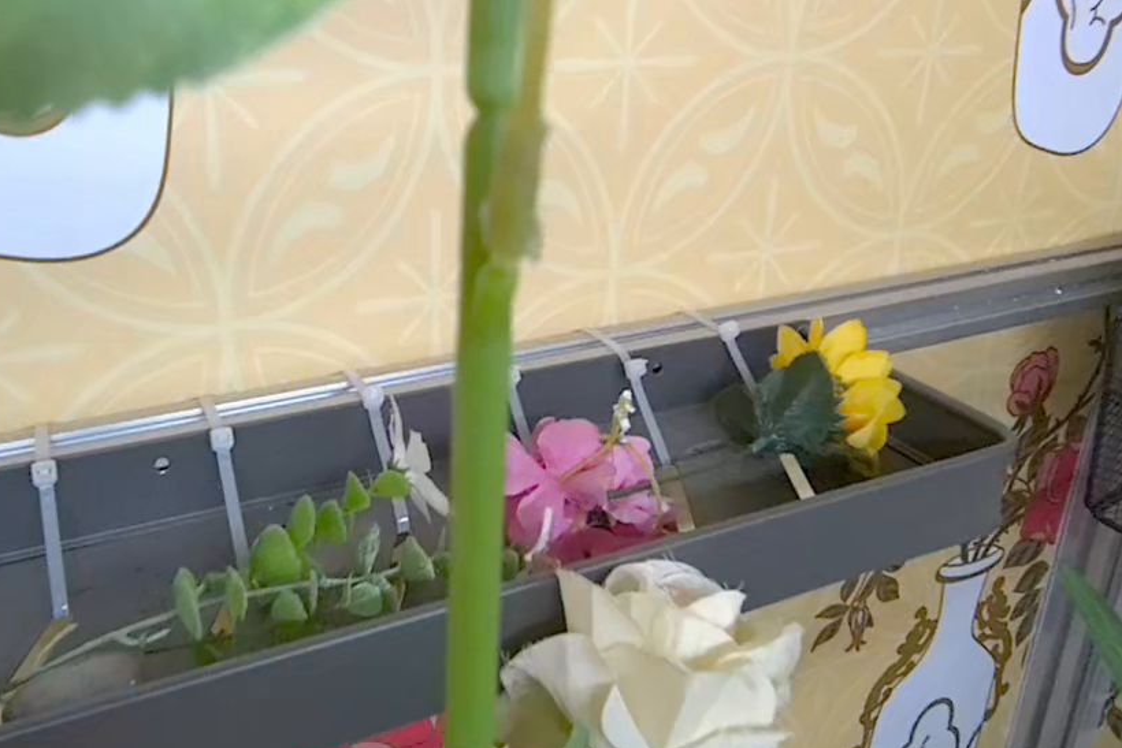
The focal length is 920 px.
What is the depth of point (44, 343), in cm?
34.5
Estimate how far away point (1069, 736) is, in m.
0.71
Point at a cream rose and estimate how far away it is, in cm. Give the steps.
Pixel: (650, 670)
Opposite edges: (542, 640), (782, 717)
Span in pixels = sqrt((782 - 542)^2 + (717 - 640)^2) = 252 px
Real span ≈ 6.5 cm
Depth = focal length * real span / span in pixels = 920 * 6.5 / 252 = 23.7 cm
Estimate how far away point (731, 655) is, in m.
0.24
